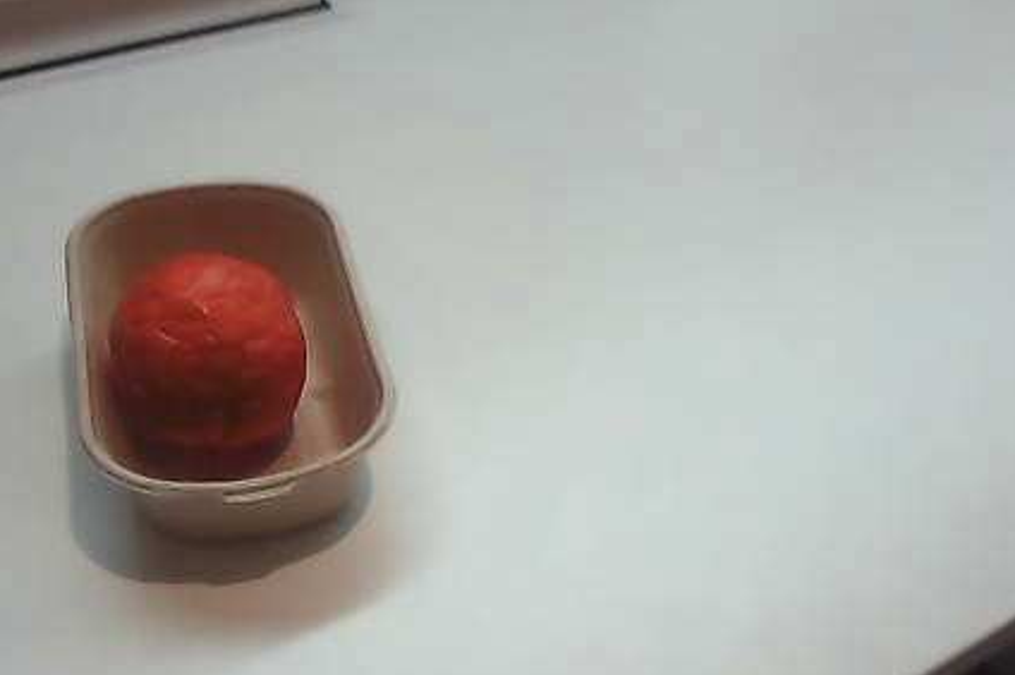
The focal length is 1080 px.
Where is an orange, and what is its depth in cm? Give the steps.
Position in the image: (204, 353)
Edge pixels: (208, 252), (208, 448)
Size in the image = 448 - 252 = 196 px
Real size: about 7.2 cm
Depth = focal length * real size / size in the image = 1080 * 7.2 / 196 = 39.7 cm
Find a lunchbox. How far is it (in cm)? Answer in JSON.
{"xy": [365, 436], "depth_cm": 38.1}
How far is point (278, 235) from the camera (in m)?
0.494
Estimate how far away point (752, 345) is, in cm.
50.6
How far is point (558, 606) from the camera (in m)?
0.398
